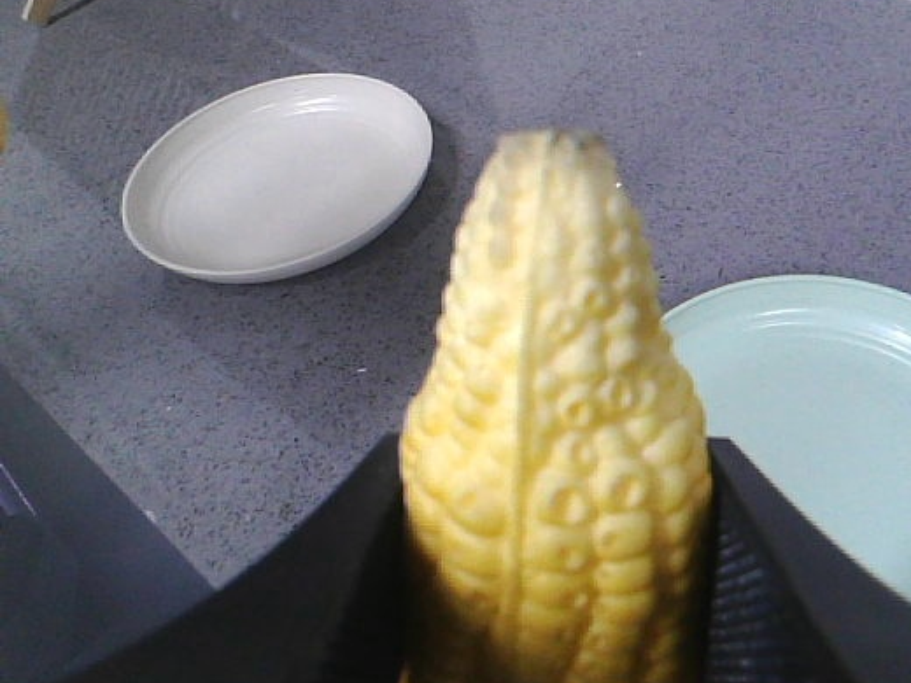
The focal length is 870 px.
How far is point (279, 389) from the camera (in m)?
0.495
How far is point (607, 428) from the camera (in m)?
0.089
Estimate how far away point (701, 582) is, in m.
0.099
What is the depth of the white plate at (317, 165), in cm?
55.8
